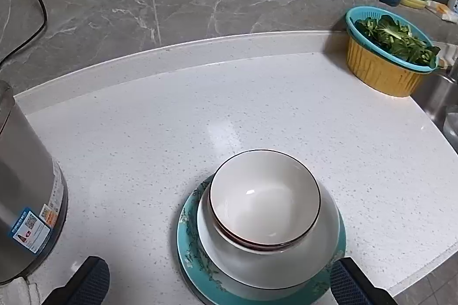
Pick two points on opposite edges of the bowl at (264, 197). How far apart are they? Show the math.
Real size ~ 11.4 cm
Edges: (211, 182), (317, 217)
Size in pixels = sqrt((317 - 211)**2 + (217 - 182)**2) = 112 px
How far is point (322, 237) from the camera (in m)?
0.273
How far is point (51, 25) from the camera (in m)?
0.381
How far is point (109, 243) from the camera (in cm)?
35.2
